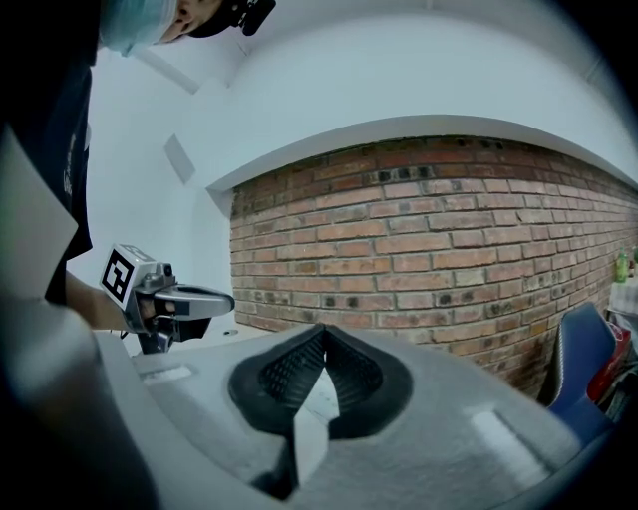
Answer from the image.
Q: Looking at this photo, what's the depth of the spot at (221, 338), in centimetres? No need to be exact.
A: 50 cm.
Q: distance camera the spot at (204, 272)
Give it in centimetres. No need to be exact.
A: 58 cm.
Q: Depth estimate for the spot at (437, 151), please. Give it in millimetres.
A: 396 mm.
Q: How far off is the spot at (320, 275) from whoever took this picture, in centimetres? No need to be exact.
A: 53 cm.
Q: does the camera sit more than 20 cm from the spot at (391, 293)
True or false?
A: True.
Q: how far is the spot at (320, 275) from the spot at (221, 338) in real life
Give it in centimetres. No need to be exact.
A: 48 cm.
